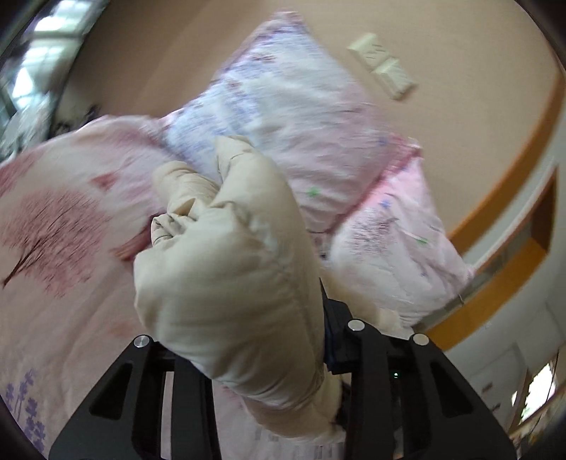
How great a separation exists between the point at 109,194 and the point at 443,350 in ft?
6.978

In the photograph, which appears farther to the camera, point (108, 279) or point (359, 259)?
point (359, 259)

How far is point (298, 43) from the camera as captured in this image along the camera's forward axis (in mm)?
328

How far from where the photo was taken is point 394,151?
446 mm

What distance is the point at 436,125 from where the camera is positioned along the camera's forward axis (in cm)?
44.5

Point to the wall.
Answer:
(460,64)

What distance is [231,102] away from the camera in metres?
0.353

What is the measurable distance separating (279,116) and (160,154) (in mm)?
230

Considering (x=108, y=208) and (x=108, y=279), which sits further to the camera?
(x=108, y=208)

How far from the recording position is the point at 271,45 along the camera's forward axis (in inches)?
13.08

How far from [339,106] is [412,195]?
0.841ft

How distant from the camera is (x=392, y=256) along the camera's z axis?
49.3cm

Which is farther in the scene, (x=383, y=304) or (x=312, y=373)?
(x=383, y=304)

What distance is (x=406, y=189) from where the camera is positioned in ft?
1.448

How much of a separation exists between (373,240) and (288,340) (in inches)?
18.76

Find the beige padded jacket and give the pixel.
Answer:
(230, 269)

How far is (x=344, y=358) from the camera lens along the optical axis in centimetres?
6.7

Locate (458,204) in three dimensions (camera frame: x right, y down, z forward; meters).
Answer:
(0.617, -0.092, 0.575)

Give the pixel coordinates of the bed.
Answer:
(46, 311)

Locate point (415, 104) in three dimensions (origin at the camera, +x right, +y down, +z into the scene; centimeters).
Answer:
(34.9, -33.2, 42.1)
